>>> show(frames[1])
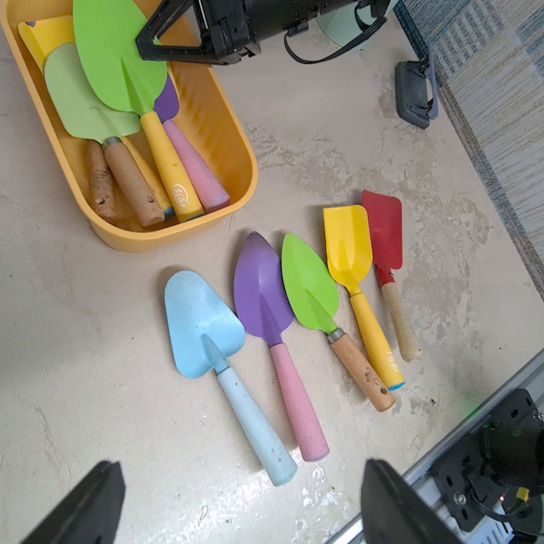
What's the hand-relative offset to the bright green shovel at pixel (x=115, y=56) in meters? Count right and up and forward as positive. [-0.11, 0.13, 0.28]
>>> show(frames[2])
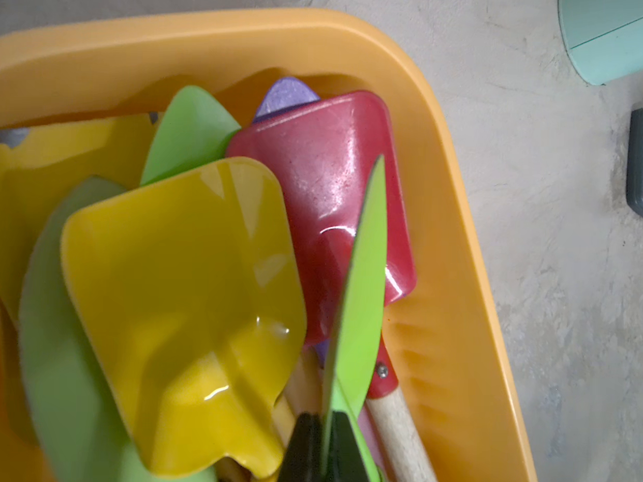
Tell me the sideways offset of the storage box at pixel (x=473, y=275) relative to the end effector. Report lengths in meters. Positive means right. 0.06
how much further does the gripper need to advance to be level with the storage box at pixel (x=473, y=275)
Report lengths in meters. 0.06
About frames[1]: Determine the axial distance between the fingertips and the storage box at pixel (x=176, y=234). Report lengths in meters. 0.21
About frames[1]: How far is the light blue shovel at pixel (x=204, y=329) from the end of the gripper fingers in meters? 0.22
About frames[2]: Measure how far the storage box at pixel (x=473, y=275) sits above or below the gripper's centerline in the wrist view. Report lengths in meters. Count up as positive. 0.01
